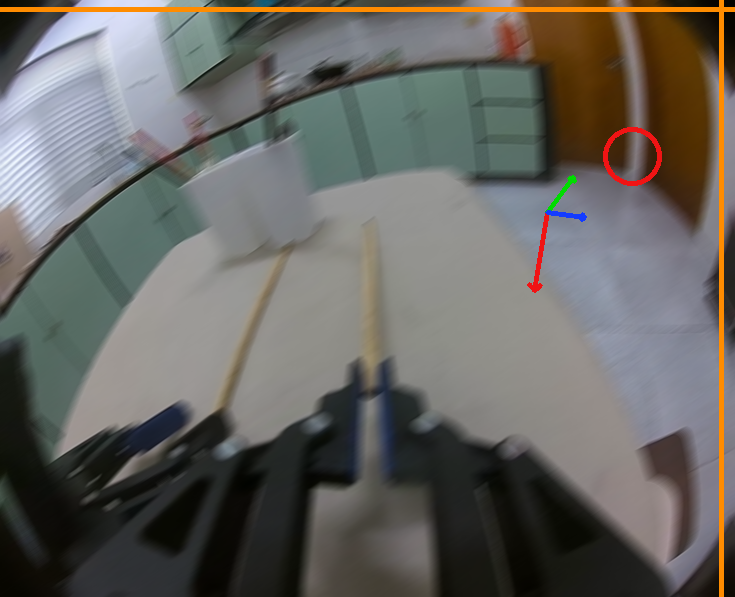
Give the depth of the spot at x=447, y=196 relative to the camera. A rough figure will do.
About 328mm
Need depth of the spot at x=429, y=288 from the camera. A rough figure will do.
About 213mm
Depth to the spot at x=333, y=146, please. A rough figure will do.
About 1659mm
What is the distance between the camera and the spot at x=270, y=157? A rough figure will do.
About 252mm
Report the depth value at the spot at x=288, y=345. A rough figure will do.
About 204mm
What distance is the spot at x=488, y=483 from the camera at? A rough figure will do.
About 62mm
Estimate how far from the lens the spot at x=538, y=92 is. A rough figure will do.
About 1021mm
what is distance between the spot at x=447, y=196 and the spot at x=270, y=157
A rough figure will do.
About 215mm
